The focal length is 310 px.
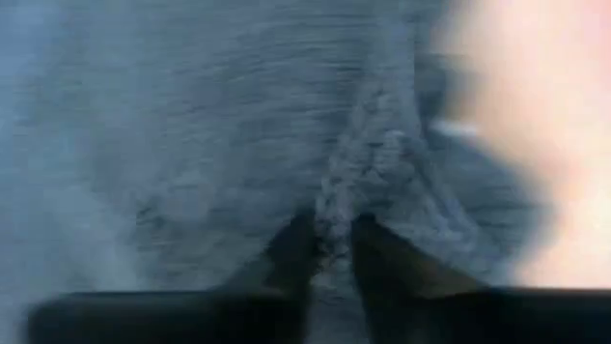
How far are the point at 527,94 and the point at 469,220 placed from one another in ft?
0.160

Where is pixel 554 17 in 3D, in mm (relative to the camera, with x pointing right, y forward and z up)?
(83, 103, 51)

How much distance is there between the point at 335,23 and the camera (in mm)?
114

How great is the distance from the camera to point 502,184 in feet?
0.360

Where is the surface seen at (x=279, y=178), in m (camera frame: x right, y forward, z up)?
(-0.010, 0.120, -0.002)

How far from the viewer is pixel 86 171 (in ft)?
0.461

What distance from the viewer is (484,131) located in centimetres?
11.1

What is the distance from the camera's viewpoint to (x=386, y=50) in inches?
4.39

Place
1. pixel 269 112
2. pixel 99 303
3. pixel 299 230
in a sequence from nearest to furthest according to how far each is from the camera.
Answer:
pixel 99 303 → pixel 299 230 → pixel 269 112

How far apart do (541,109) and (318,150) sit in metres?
0.079

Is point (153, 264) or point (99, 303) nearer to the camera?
point (99, 303)

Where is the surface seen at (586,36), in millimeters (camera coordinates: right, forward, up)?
(92, 101, 44)

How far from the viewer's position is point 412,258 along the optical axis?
7.0cm

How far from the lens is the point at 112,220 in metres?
0.138

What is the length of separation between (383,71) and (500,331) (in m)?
0.093

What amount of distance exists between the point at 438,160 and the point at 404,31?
0.157ft

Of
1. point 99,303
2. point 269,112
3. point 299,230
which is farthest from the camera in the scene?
point 269,112

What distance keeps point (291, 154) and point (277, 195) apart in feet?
0.055

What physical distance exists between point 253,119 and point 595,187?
4.80 inches

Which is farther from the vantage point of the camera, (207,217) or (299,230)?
(207,217)

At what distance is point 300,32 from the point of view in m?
0.116

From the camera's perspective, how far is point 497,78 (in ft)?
0.361
